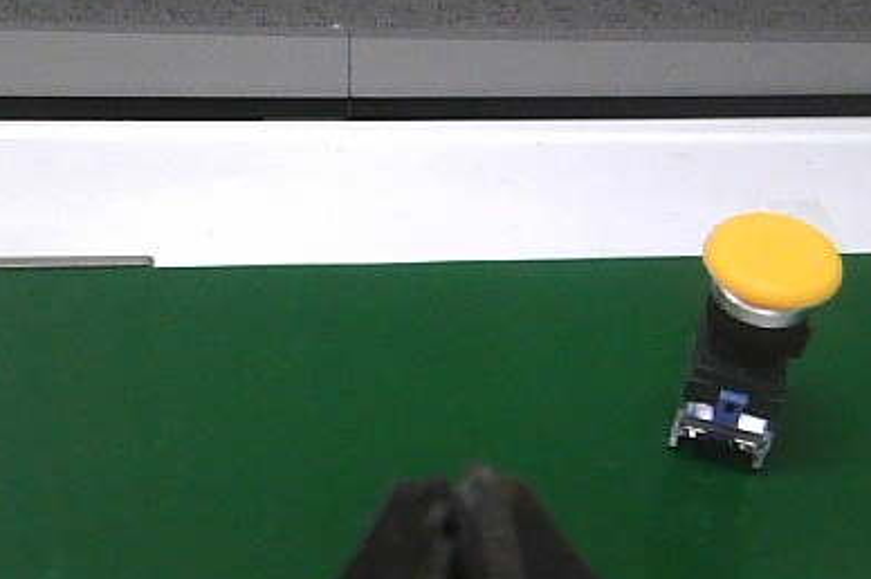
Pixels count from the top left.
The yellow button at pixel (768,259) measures 4 centimeters across.
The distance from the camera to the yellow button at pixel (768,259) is 32 centimeters.
